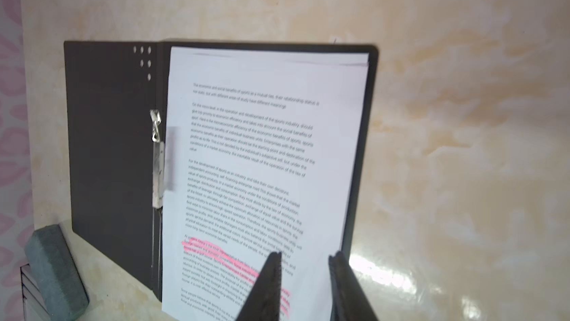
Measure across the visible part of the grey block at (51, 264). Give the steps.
Physical size ≈ 16.3 cm
Opposite edges: (37, 229), (74, 320)
Size in pixels = √((74 − 37)² + (320 − 229)²) = 98 px
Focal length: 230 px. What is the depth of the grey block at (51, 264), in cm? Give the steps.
Distance from the camera = focal length × physical size ÷ size in pixels = 230 × 16.3 ÷ 98 = 38.3 cm
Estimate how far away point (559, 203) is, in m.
0.128
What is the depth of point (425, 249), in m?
0.160
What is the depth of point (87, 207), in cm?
37.6
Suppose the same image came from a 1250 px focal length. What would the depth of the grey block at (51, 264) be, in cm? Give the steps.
Distance from the camera = focal length × physical size ÷ size in pixels = 1250 × 16.3 ÷ 98 = 207.9 cm
